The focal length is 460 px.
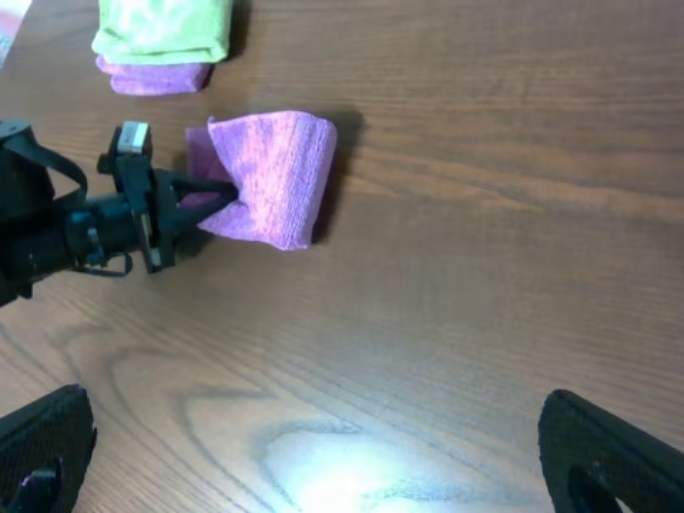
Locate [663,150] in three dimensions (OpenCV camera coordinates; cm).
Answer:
(20.1, -6.7, 30.1)

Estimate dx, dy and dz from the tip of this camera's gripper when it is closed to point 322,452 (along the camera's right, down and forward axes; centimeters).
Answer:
(-0.8, 11.0, 24.6)

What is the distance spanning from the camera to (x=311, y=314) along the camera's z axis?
14.85 inches

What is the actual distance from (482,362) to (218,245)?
262 mm

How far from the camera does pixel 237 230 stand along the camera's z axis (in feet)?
1.36

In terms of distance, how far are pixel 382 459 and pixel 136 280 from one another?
31.7 cm

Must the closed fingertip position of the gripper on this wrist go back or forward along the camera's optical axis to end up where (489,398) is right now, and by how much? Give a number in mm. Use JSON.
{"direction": "forward", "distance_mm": 209}

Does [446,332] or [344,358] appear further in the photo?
[344,358]

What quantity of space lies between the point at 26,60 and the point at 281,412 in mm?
805

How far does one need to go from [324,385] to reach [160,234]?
18.6 cm

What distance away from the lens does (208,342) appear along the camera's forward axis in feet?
1.36

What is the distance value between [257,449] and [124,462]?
15.2 cm

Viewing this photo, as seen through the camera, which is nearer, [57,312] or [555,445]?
[555,445]

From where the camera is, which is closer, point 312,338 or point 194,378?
point 312,338

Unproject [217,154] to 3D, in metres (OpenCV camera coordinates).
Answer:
(-0.119, -0.097, 0.433)

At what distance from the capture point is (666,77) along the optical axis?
313 millimetres

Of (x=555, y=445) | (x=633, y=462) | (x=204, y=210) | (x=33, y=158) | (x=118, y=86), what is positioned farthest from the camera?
(x=118, y=86)

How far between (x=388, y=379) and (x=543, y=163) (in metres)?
0.19

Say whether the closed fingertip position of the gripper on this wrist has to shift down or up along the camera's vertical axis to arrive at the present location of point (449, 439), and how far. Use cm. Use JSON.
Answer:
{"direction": "down", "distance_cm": 8.5}

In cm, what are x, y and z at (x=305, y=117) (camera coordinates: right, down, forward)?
(-3.0, -11.3, 37.4)

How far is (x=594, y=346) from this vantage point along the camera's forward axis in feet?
0.94

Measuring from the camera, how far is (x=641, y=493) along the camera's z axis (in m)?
0.07

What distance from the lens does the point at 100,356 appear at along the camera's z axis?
1.548ft

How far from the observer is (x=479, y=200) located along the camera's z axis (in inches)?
13.52

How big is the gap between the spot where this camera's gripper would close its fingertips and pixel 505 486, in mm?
242

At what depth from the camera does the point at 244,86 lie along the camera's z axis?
0.49m

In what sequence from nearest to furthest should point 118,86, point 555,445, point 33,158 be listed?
point 555,445 → point 33,158 → point 118,86
